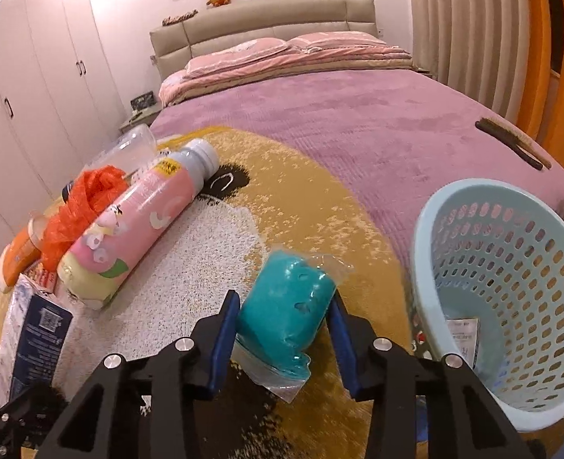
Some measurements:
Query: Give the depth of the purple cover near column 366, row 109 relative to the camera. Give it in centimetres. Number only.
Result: 77.5
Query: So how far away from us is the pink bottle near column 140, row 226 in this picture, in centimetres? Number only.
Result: 16.3
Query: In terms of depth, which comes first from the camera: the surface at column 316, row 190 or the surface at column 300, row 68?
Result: surface at column 316, row 190
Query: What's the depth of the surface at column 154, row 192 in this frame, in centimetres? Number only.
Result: 17.1
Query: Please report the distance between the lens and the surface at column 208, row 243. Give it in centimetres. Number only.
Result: 17.9
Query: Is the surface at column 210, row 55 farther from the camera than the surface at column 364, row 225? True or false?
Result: true
